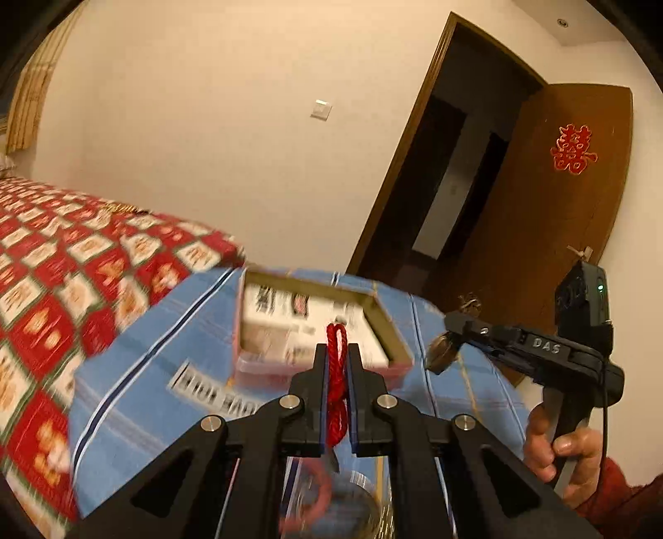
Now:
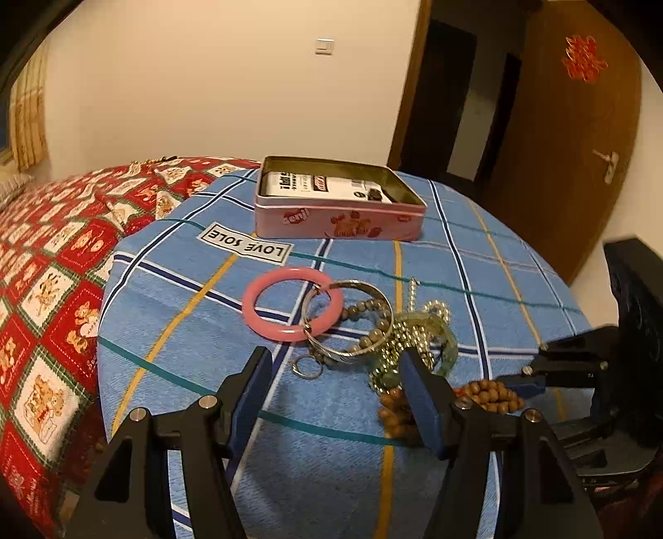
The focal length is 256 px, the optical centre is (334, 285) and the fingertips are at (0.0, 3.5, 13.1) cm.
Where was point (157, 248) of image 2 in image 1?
[125, 396]
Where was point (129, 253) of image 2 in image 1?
[93, 390]
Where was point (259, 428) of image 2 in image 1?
out of view
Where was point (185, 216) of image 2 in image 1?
[152, 346]
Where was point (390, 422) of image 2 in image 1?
out of view
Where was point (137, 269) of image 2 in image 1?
[106, 420]
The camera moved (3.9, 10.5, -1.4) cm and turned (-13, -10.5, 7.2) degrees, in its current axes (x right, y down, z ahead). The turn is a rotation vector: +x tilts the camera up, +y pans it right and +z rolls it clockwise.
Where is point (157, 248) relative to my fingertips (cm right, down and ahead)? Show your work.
Same point in image 1: (125, 396)
Lens distortion: too large to triangulate
Depth by eye ≈ 19.5 cm
Right of the camera ≈ -16.5 cm
Down from the camera ≈ -3.4 cm
From the fingertips = (right, down, depth) − fingertips = (-16.5, -3.4, 19.5) − (0.0, 3.5, 13.1) = (-16.5, -6.9, 6.4) cm
If I closed now, would that point be between the fingertips? no
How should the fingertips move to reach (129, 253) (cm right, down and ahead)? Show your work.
Same point in image 1: (93, 390)
Lens distortion: too large to triangulate
Depth by eye ≈ 18.2 cm
Right of the camera ≈ -19.4 cm
Down from the camera ≈ -3.1 cm
From the fingertips = (right, down, depth) − fingertips = (-19.4, -3.1, 18.2) − (0.0, 3.5, 13.1) = (-19.4, -6.6, 5.1) cm
If I closed now, would that point be between the fingertips? no
